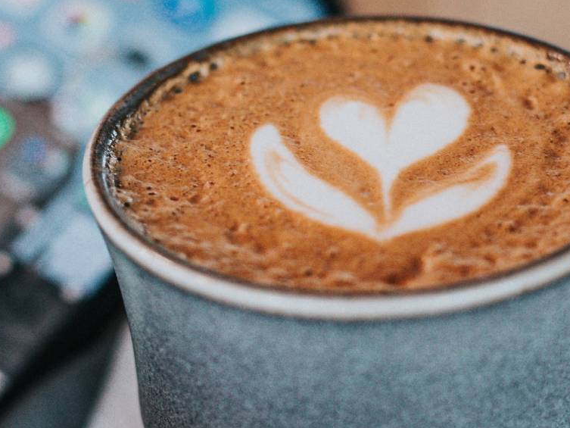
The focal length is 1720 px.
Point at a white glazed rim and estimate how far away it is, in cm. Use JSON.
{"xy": [369, 302], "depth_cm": 23.0}
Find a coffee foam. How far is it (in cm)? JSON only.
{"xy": [371, 157], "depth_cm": 27.3}
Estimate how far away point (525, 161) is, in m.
0.265
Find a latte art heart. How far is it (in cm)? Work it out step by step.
Location: (386, 159)
Opposite edges: (256, 170), (511, 154)
Apparent size = sqrt((511 - 256)**2 + (170 - 154)**2) = 256 px
Real size ~ 4.0 cm
Distance from the camera = focal length * real size / apparent size = 1720 * 4.0 / 256 = 26.9 cm
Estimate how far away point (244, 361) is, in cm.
24.2
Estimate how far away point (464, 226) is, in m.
0.254
